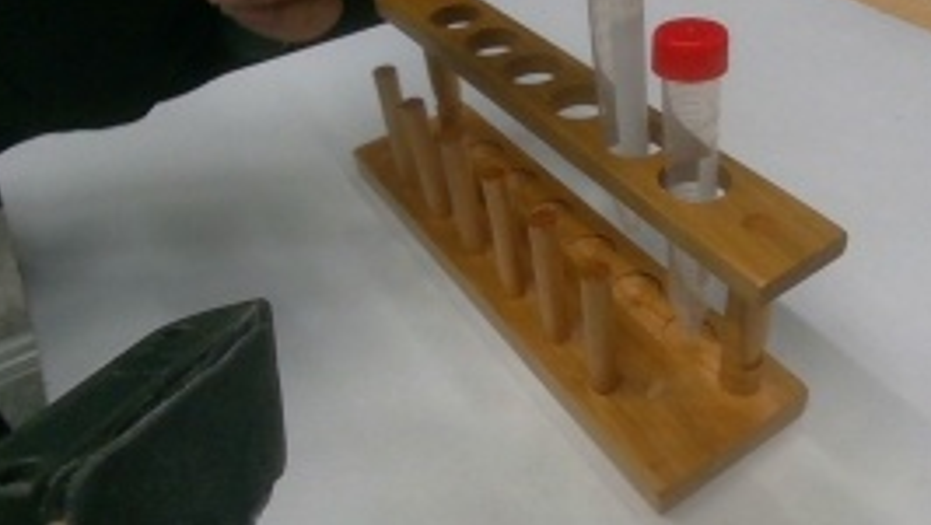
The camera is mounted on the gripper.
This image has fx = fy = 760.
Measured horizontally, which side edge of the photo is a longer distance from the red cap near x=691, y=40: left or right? Left
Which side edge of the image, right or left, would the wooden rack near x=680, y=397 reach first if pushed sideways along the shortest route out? Right
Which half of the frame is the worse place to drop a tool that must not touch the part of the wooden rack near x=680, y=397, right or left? Right
